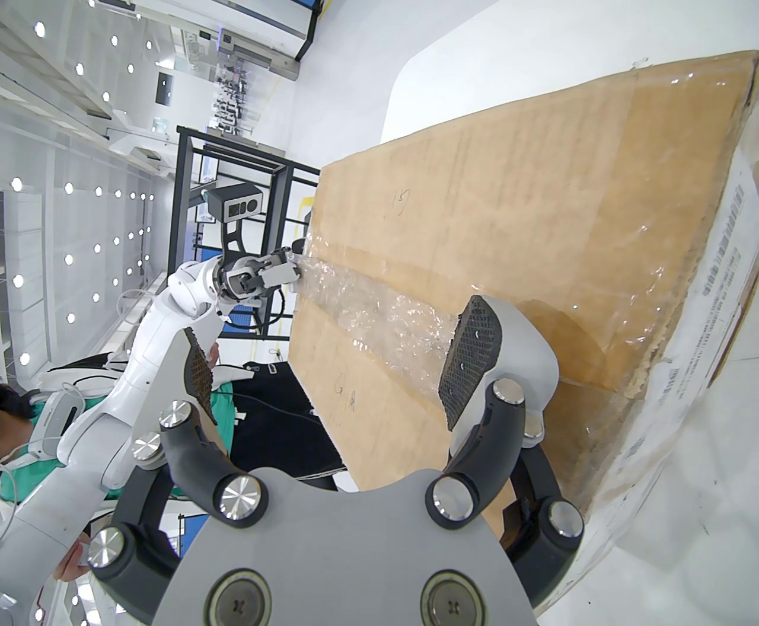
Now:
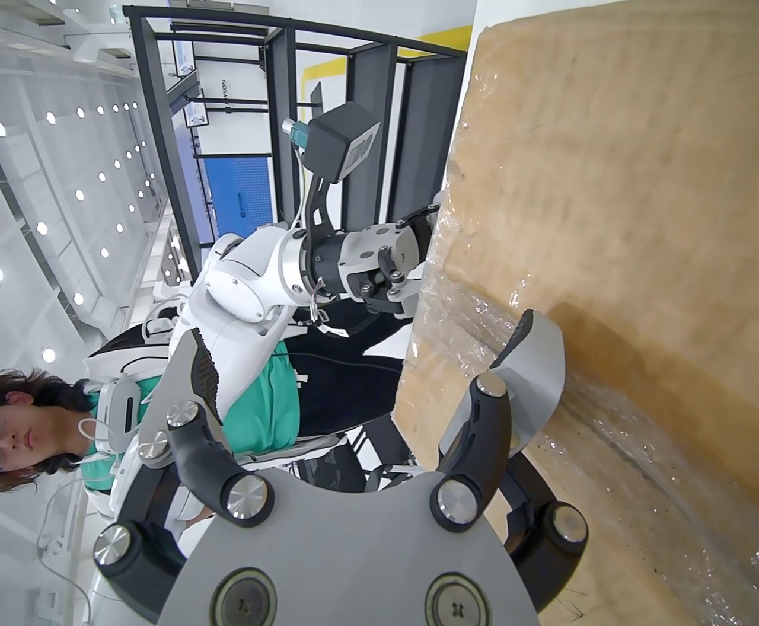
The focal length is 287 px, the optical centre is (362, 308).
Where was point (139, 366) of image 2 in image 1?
[90, 383]
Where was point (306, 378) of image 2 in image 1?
[241, 421]
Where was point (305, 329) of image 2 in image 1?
[251, 378]
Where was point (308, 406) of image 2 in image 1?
[237, 449]
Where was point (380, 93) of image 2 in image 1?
hidden
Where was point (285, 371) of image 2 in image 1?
[223, 411]
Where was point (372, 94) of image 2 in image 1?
hidden
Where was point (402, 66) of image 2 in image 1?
hidden
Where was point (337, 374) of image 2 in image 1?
[271, 422]
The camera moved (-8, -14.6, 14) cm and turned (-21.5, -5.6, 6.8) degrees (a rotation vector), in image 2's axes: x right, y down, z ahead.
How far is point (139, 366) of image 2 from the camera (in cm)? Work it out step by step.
Match in image 1: (90, 383)
Lens distortion: small
With the camera's turn undone = (90, 383) rotated by (21.5, 5.6, -6.8) degrees = (152, 299)
Shift in y = 299 - 366 = -67 px
Pixels from centre = 299 - 308 = -9 px
Depth = (focal length · move down - pixels from centre · move ahead) / shift = (287 · (-14.6) - (-9) · 14) / (-67) = (-4190.2 - (-126)) / (-67) = -4064.2 / (-67) = 60.7 cm
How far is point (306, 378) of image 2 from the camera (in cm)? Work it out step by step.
Match in image 1: (241, 421)
Lens distortion: small
With the camera's turn undone = (241, 421) rotated by (21.5, 5.6, -6.8) degrees = (287, 317)
Shift in y = 317 - 378 = -61 px
Pixels from centre = 317 - 308 = 9 px
Depth = (focal length · move down - pixels from centre · move ahead) / shift = (287 · (-14.6) - 9 · 14) / (-61) = (-4190.2 - 126) / (-61) = -4316.2 / (-61) = 70.8 cm
